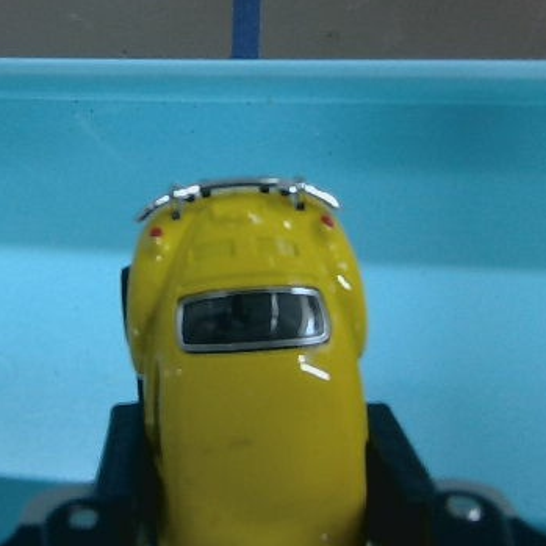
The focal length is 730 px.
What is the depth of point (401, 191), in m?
0.265
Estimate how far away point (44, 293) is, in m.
0.292
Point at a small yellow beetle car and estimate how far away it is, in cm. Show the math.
Pixel: (247, 323)
Edge pixels: (137, 370), (358, 367)
Size in the image = sqrt((358 - 137)^2 + (370 - 367)^2) = 221 px
True size ≈ 4.1 cm
Depth = focal length * true size / size in the image = 730 * 4.1 / 221 = 13.5 cm
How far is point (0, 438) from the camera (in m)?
0.303
